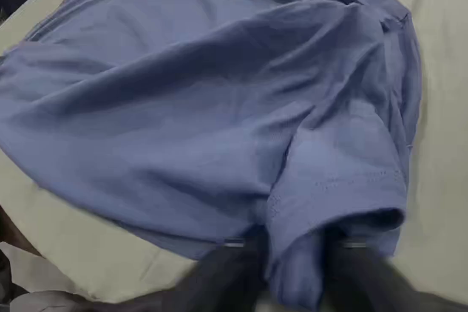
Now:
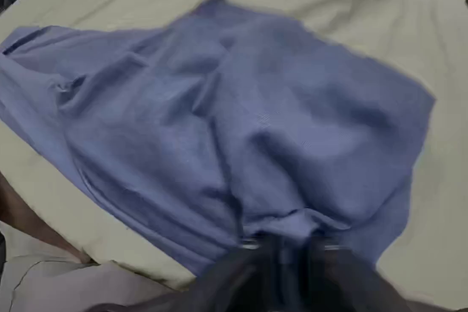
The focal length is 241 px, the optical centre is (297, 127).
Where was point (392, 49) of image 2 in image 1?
hidden
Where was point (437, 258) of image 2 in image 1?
[458, 286]
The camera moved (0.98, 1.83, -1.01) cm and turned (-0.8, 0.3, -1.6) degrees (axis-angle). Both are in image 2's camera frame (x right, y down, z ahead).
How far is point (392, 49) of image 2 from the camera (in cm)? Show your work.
In image 1: hidden, so can't triangulate
Estimated depth ≈ 20.9 cm
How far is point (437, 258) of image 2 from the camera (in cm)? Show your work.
In image 1: (458, 286)
Lens distortion: too large to triangulate
Estimated depth ≈ 11.3 cm
